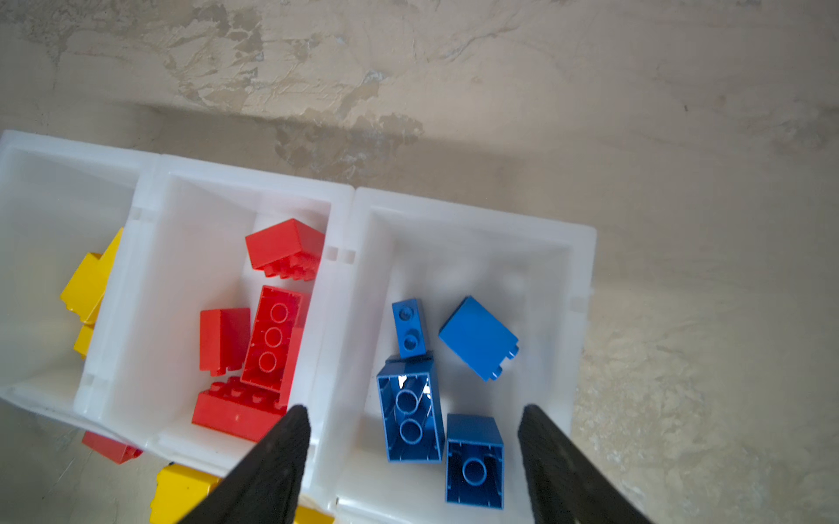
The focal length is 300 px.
(1) To point the jaws dead-on at the blue studded plastic brick @ <476, 444>, how much should they move horizontally and vertically in the gripper's own frame, in metres?
Solution: 0.035 meters right, 0.078 meters down
(2) How much do the fingers need to go left or right to get in line with the smaller slope-topped blue brick @ <473, 332>, in metres?
Solution: 0.035 meters right
(3) Give me the side offset to the yellow square brick @ <80, 341>, measured from the fingertips. I need it in metres.
Solution: 0.270 meters left
